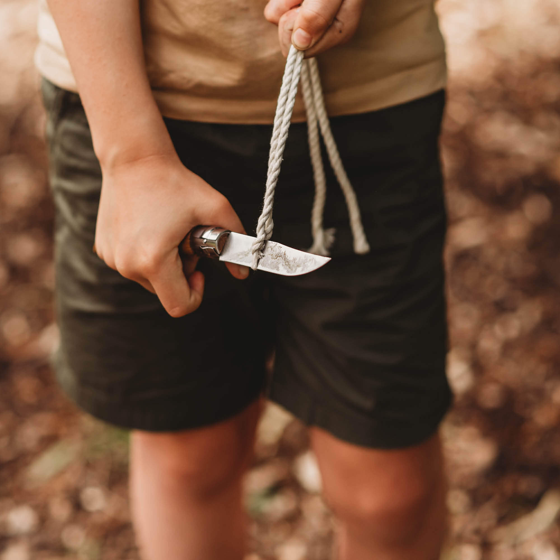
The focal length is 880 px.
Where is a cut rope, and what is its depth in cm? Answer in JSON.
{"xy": [316, 158], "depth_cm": 61.2}
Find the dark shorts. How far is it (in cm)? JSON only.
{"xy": [305, 318], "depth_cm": 66.7}
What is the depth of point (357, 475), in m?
0.682
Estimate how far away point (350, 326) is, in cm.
65.5
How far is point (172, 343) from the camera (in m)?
0.668
